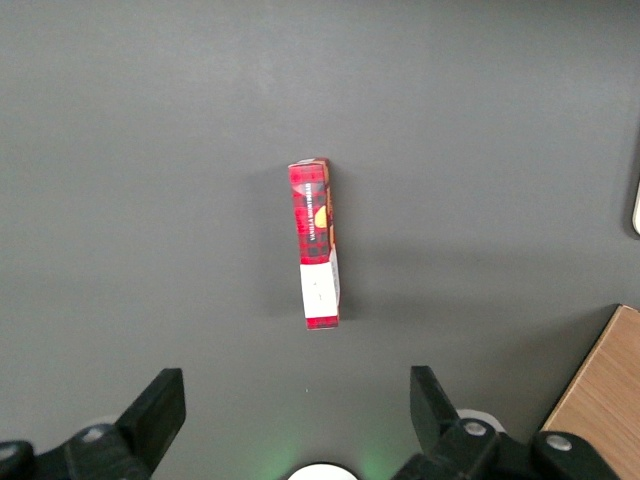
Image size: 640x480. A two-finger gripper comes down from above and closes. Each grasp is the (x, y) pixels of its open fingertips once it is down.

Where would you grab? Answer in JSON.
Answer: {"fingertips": [[293, 248], [337, 244]]}

